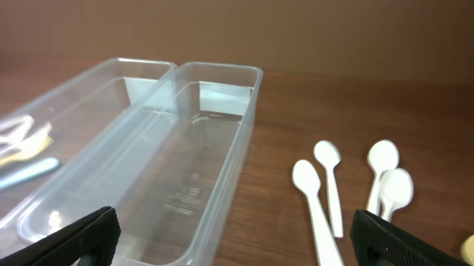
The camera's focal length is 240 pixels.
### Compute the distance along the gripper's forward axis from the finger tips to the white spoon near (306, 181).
About 18.8 cm, forward only.

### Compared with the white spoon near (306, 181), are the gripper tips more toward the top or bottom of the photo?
The gripper tips are closer to the bottom edge than the white spoon near (306, 181).

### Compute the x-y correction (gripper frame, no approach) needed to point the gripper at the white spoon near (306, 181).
To line the gripper up with the white spoon near (306, 181) in its own frame, it should move 9.3 cm to the right and 11.8 cm down.

